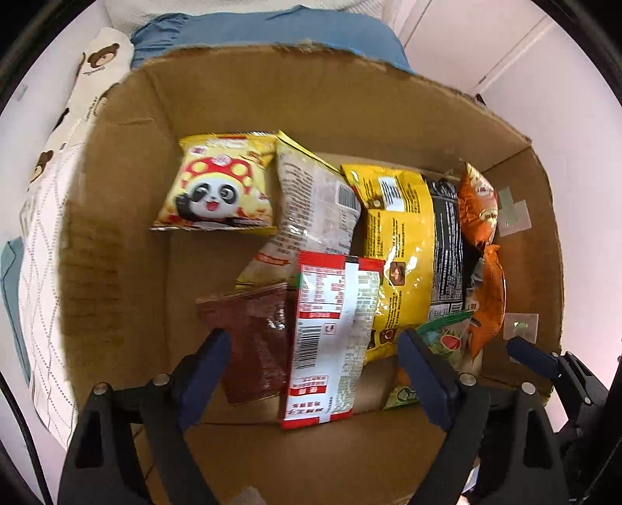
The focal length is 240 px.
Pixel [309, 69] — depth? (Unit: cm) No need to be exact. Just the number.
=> 10
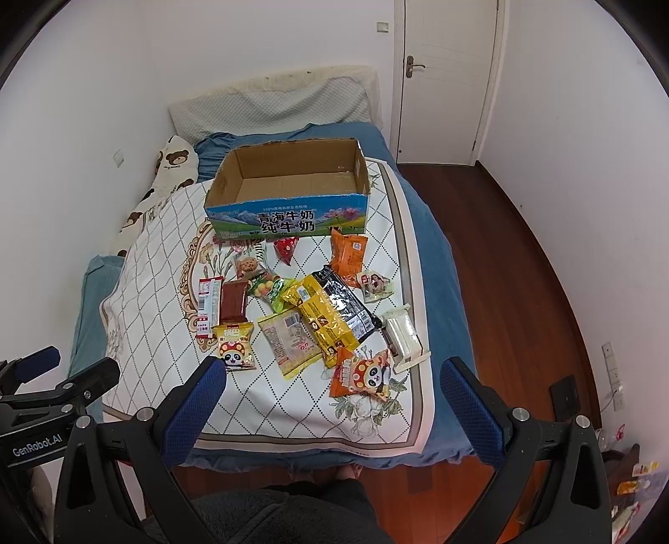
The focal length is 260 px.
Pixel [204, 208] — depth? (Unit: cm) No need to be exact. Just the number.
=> 44
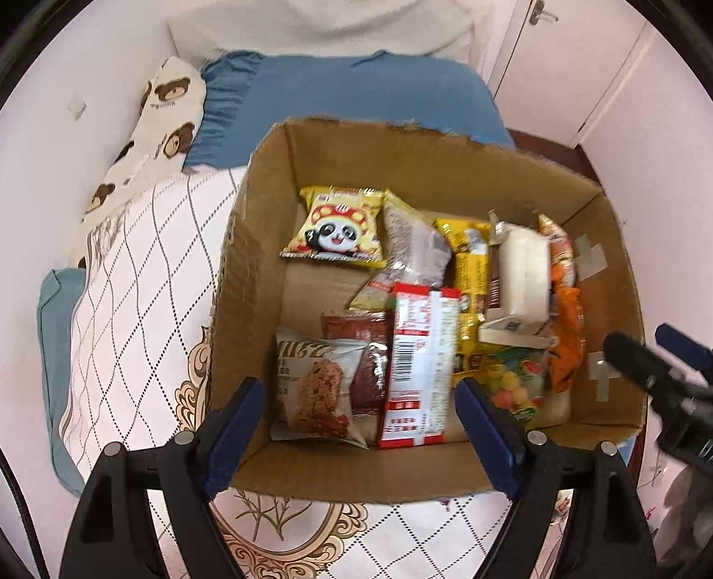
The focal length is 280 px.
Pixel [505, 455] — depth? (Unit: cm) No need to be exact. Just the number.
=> 6
